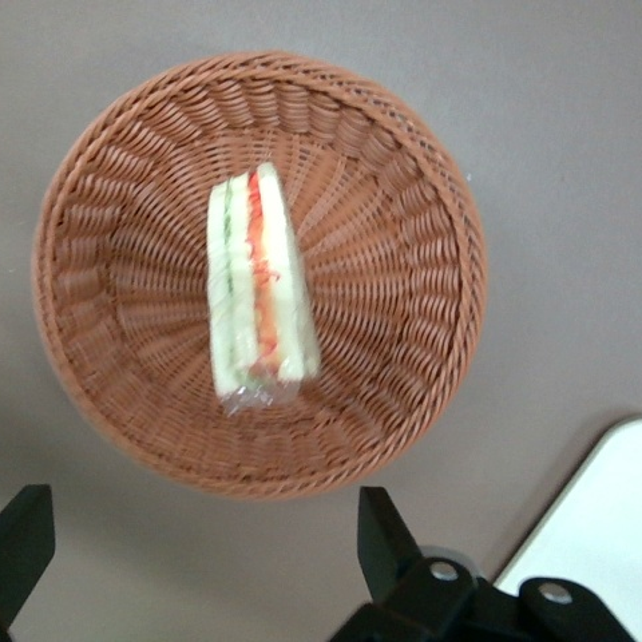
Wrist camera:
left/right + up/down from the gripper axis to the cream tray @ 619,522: 310 mm to the right, 142 mm down
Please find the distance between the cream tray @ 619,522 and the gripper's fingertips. approx. 409 mm
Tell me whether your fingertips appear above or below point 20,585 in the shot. above
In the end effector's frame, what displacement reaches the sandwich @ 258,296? 18 mm to the right, 49 mm up, 128 mm forward
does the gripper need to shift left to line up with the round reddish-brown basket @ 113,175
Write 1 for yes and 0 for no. 1
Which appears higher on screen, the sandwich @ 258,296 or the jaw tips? the sandwich @ 258,296
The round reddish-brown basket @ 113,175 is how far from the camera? approx. 344 mm
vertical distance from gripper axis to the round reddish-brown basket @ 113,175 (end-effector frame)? 121 mm up
